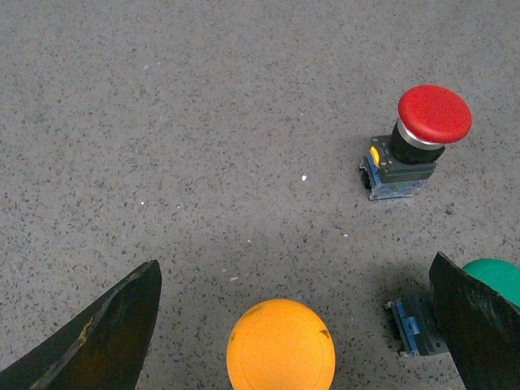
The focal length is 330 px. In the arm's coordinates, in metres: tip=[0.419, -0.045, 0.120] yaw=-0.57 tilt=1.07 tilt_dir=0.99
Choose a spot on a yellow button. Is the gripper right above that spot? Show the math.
Yellow button: at (280, 347)
Going straight down, the gripper lands at: (268, 320)
Gap right in the picture ≈ -0.002 m
Gap up in the picture ≈ -0.023 m
Picture right, in the arm's axes = (cos(yaw), sin(yaw)) = (cos(-0.57), sin(-0.57)) = (0.842, -0.540)
Picture up, in the arm's axes = (-sin(yaw), cos(yaw)) = (0.540, 0.842)
Move = gap right × picture right + gap up × picture up = -0.002 × (0.842, -0.540) + (-0.023) × (0.540, 0.842) = (-0.014, -0.018) m
Goal = tip + move = (0.419, -0.045) + (-0.014, -0.018) = (0.405, -0.063) m
Distance to move = √((-0.014)² + (-0.018)²) = 0.023 m
Lined up (within 0.02 m)? 0.023 ≥ 0.02, so no
